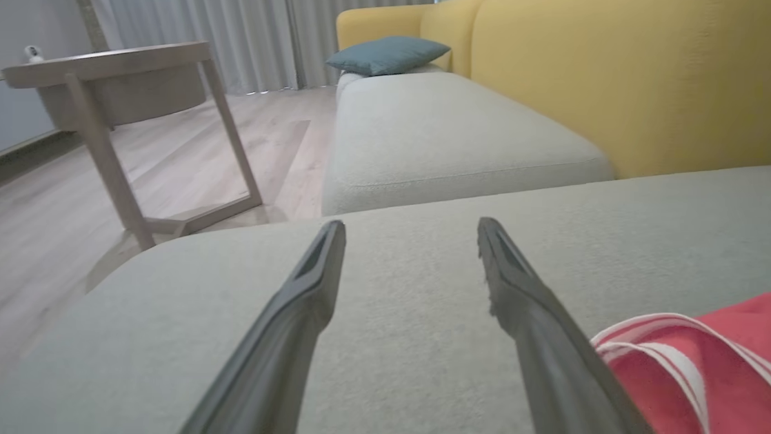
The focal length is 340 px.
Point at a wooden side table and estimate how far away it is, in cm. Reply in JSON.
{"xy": [106, 67], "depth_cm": 68.7}
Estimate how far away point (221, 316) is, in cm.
27.6
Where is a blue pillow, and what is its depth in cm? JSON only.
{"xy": [385, 55], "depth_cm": 158.3}
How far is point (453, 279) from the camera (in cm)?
28.9
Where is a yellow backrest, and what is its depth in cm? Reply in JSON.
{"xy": [645, 55], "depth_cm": 58.8}
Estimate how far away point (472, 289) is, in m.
0.277
